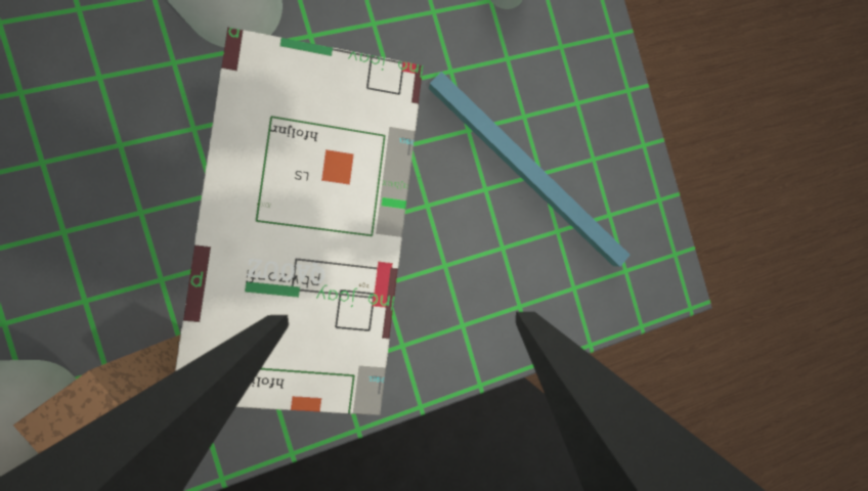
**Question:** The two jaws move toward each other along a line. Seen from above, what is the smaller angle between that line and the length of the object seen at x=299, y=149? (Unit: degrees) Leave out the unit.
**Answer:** 82

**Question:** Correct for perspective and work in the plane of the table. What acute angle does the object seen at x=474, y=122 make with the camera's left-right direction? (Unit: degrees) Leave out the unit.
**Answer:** 42

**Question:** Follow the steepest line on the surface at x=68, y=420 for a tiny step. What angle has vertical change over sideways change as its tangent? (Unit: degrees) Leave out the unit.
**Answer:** 0

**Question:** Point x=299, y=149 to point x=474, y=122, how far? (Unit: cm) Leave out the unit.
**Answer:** 16.4

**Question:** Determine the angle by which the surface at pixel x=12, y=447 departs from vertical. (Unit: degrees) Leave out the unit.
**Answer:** 4

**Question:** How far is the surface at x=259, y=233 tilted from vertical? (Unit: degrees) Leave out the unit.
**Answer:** 90

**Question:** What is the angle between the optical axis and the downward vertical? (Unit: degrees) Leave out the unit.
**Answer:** 9

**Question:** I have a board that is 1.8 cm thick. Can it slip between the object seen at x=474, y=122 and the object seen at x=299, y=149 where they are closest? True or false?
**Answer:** True

